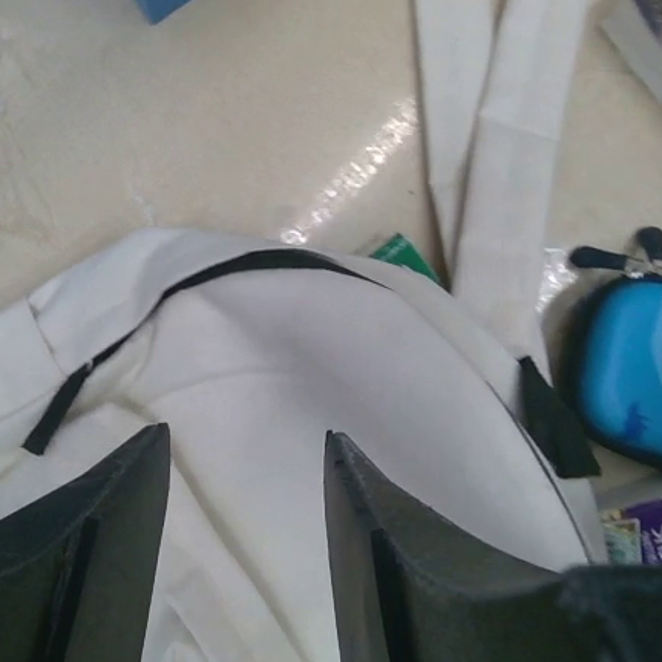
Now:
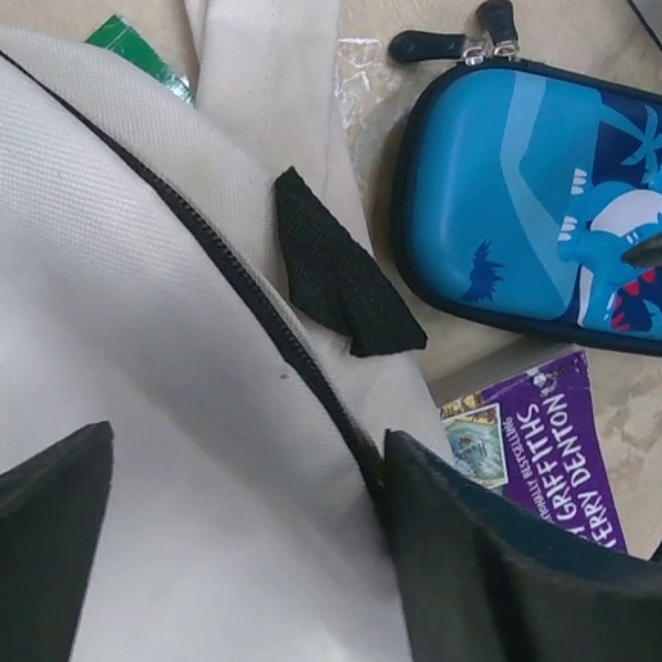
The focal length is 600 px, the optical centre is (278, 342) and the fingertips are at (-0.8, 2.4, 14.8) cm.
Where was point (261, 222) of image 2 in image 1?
[512, 391]
